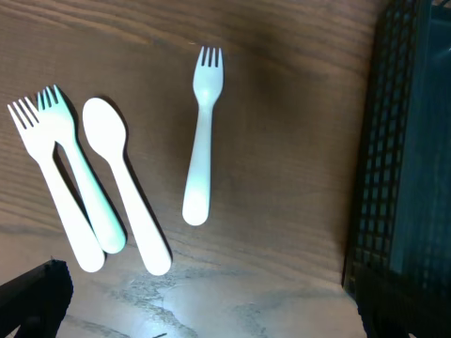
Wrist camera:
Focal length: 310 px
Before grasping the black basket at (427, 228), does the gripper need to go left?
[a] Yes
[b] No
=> b
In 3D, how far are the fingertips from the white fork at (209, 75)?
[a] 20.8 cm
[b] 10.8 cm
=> a
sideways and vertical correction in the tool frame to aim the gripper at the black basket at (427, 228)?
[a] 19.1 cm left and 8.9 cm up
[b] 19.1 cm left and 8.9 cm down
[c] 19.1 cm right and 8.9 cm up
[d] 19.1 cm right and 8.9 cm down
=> d
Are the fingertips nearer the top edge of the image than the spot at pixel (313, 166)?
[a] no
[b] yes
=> a
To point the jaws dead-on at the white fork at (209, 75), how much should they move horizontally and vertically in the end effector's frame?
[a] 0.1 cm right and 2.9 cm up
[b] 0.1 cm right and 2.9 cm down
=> a
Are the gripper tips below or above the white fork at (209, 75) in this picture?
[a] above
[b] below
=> b
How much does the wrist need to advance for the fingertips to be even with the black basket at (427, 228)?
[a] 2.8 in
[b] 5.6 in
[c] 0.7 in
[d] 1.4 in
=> b
